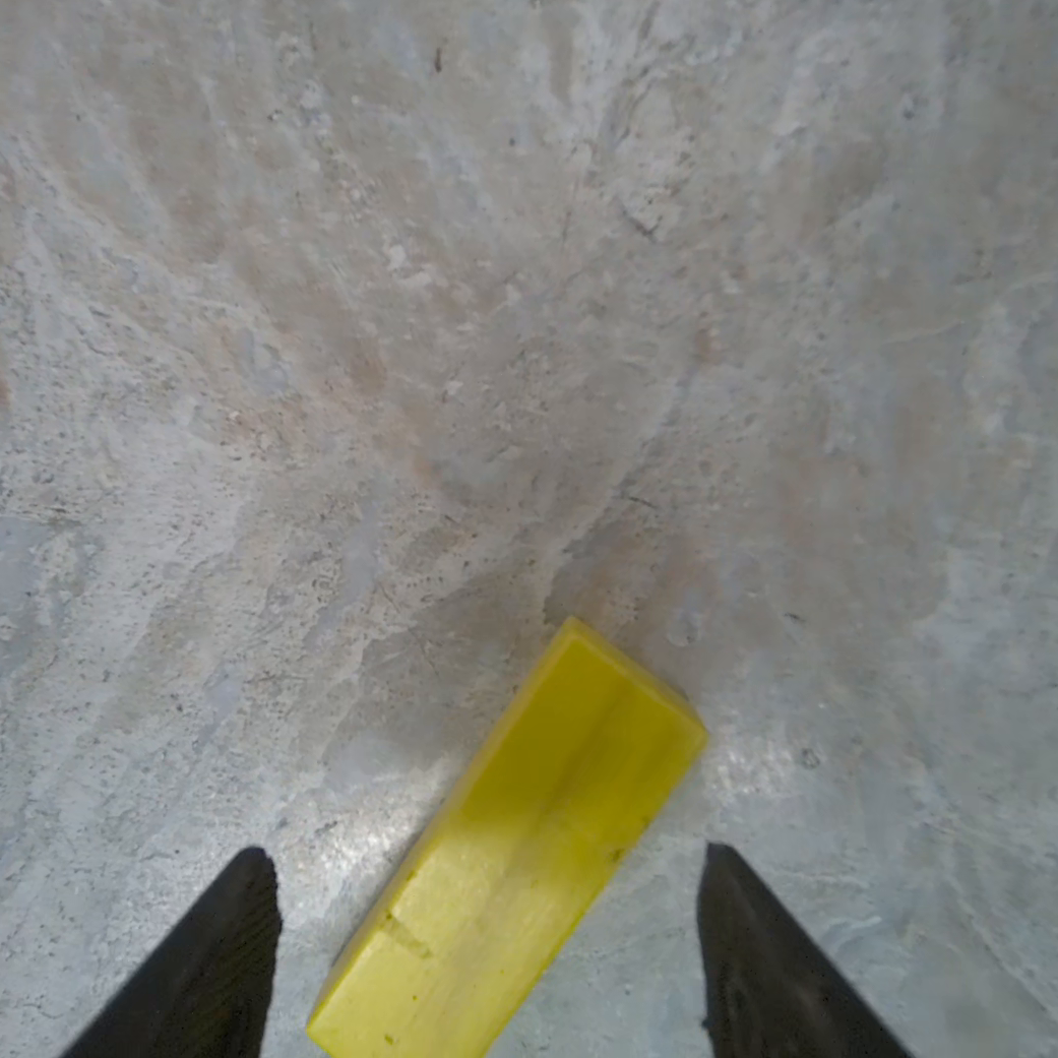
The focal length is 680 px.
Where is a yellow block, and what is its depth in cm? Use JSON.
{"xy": [598, 739], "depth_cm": 12.2}
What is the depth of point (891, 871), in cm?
13.2
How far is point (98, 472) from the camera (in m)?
0.149
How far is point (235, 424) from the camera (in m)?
0.144
